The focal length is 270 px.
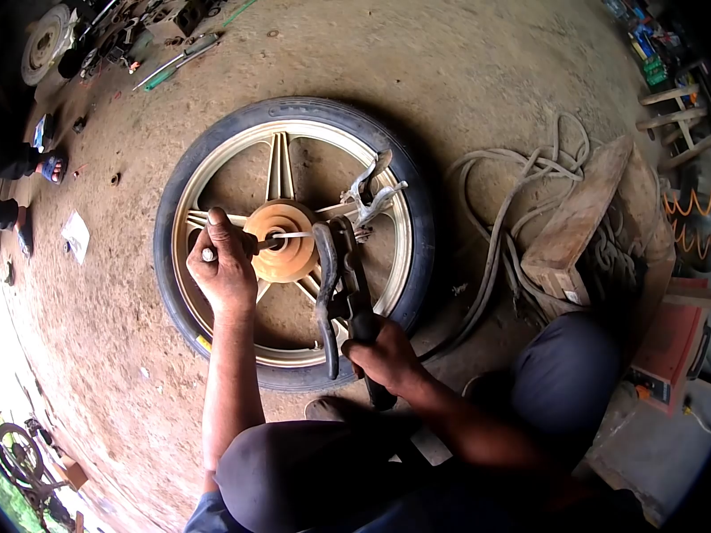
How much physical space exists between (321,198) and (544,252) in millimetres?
475

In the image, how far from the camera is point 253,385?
1.009ft

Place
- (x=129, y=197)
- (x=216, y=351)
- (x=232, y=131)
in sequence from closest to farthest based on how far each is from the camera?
(x=216, y=351)
(x=232, y=131)
(x=129, y=197)

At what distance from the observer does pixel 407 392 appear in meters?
0.311

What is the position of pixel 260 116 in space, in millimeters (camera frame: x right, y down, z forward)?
(-184, -297, 456)

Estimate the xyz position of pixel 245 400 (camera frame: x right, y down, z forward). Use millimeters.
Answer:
(-131, 164, 284)

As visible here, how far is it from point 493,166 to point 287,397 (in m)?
0.702

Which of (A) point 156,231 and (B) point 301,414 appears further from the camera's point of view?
(B) point 301,414

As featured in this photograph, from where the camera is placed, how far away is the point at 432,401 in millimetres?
291

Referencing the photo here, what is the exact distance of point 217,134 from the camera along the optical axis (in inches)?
17.93

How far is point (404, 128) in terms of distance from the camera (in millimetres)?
525

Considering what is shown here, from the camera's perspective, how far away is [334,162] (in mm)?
535

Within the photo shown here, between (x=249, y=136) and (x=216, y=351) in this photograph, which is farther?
(x=249, y=136)

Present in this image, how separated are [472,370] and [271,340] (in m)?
0.462

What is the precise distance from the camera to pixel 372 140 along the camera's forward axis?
464mm

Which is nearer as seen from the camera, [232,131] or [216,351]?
[216,351]

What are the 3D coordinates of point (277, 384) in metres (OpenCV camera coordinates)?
(-0.147, 0.227, 0.476)

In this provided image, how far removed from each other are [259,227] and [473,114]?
0.547 meters

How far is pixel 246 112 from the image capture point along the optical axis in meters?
0.453

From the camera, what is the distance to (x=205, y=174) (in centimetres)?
47.6

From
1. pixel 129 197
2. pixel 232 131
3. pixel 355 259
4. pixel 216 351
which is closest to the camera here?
pixel 216 351

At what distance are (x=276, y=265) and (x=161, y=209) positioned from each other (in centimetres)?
29.3

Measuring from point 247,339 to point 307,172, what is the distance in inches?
14.44
